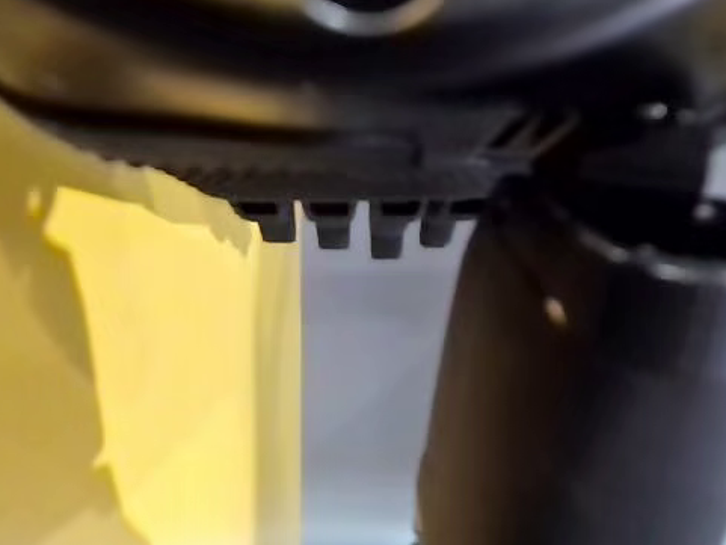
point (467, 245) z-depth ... 0.066 m
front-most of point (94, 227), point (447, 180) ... point (447, 180)
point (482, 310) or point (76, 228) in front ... point (482, 310)
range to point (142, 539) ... 0.164 m
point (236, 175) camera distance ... 0.071 m
